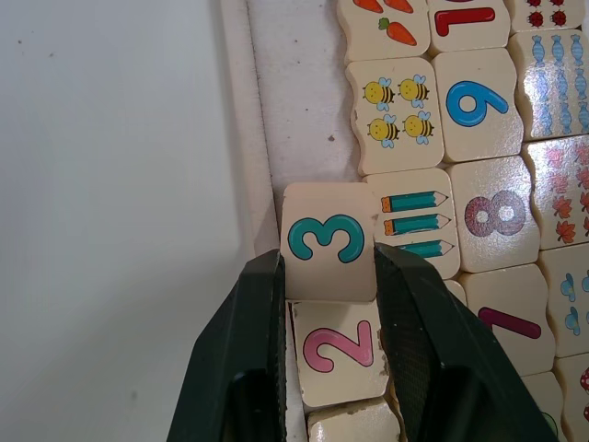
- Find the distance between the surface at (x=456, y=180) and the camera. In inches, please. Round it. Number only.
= 5
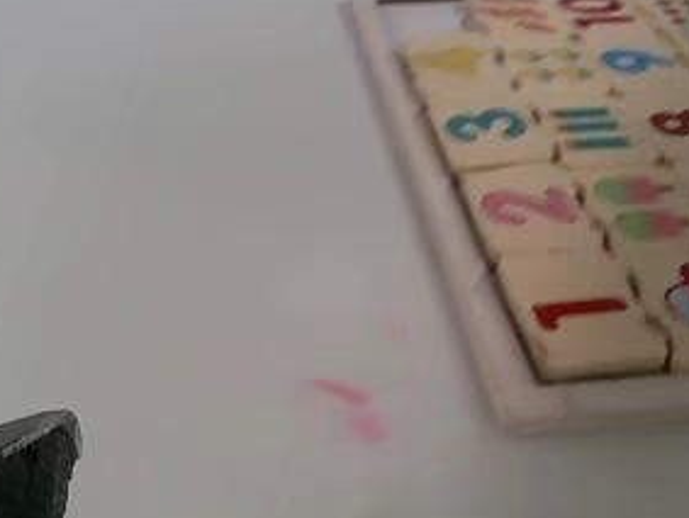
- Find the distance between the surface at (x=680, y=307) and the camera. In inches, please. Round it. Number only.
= 8
